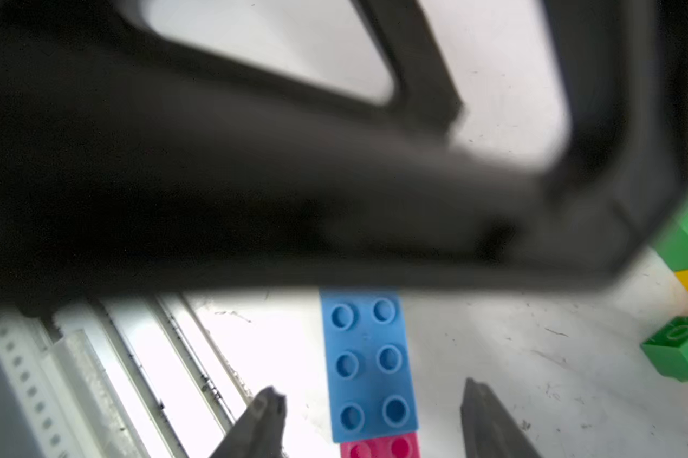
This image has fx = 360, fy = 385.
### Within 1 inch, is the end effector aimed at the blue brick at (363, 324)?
Yes

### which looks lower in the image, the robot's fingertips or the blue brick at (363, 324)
In the image, the robot's fingertips appear lower than the blue brick at (363, 324).

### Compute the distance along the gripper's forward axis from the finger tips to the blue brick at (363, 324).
Around 39 millimetres to go.

